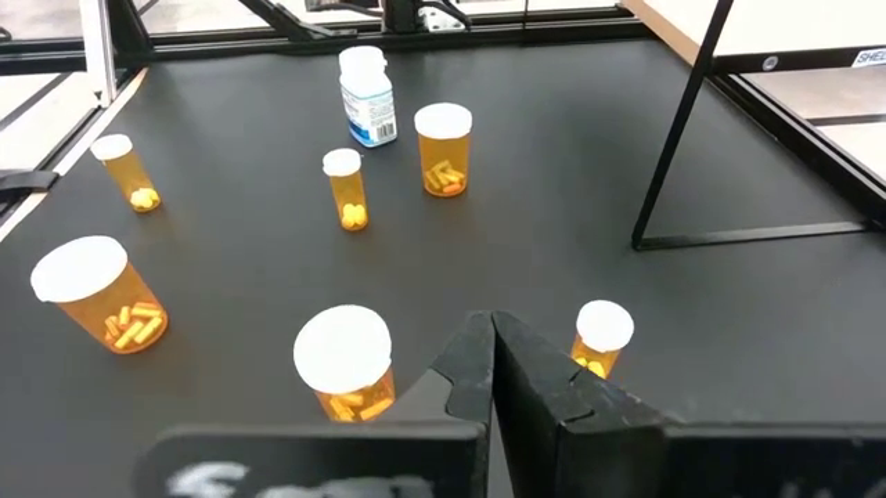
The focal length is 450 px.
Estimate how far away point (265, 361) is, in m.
0.28
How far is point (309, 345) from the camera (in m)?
0.21
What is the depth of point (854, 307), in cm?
30.3
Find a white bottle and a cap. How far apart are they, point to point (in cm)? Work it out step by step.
White bottle: pixel (367, 90), depth ≈ 40.8 cm
Cap: pixel (342, 340), depth ≈ 21.7 cm
Difference across the image ≈ 19.2 cm
Depth difference = 40.8 - 21.7 = 19.1 cm
Distance = sqrt(difference across the image^2 + depth difference^2) = sqrt(19.2^2 + 19.1^2) = 27.1 cm
